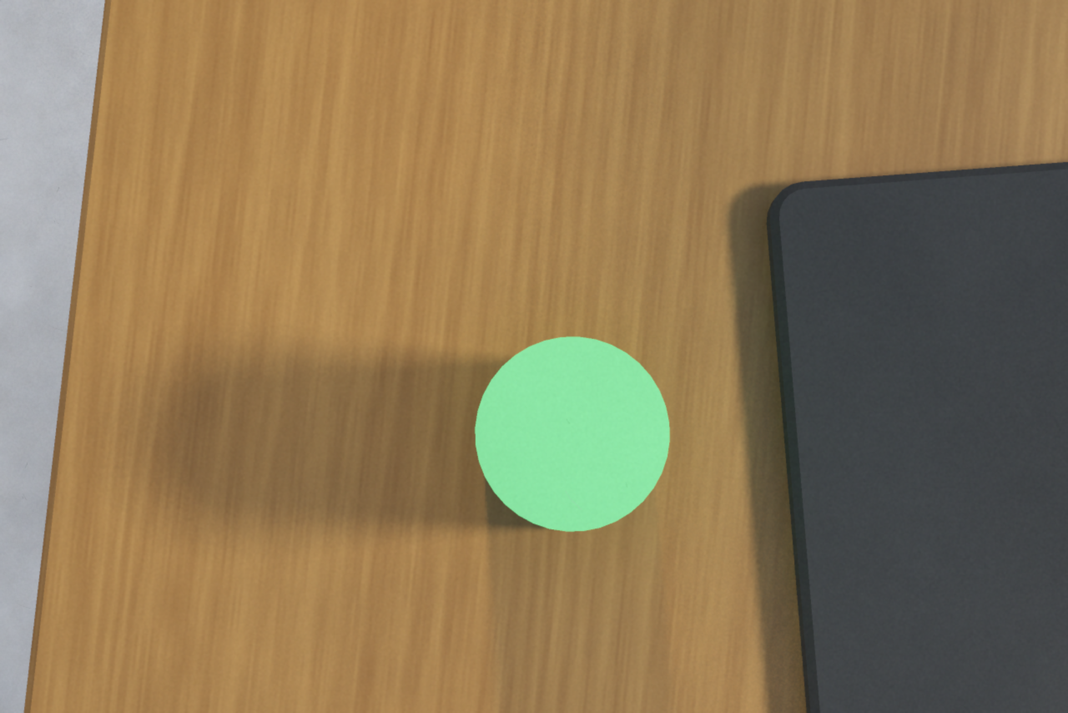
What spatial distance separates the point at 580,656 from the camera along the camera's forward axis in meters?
0.542

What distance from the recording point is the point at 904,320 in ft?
1.757

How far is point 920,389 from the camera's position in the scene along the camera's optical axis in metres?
0.534

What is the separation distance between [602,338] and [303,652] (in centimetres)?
10.4

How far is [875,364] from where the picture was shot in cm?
53.5

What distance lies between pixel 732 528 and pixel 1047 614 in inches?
2.99

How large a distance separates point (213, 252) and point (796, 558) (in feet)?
0.516

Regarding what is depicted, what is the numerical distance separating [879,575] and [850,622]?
0.013 meters

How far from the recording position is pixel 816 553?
53.2cm

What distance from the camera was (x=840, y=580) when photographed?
0.531 meters

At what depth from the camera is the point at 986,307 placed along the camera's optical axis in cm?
53.6

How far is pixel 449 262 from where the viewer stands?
1.799 feet

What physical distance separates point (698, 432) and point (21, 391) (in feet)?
2.512

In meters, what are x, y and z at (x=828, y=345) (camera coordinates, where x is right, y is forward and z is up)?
(0.069, 0.535, 0.003)

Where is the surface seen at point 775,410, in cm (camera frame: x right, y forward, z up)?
(5.8, 54.6, -1.3)

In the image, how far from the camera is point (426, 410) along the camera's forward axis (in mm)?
546

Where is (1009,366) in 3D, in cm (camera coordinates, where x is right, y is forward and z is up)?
(11.2, 53.5, -0.2)

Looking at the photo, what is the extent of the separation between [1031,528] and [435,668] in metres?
0.144
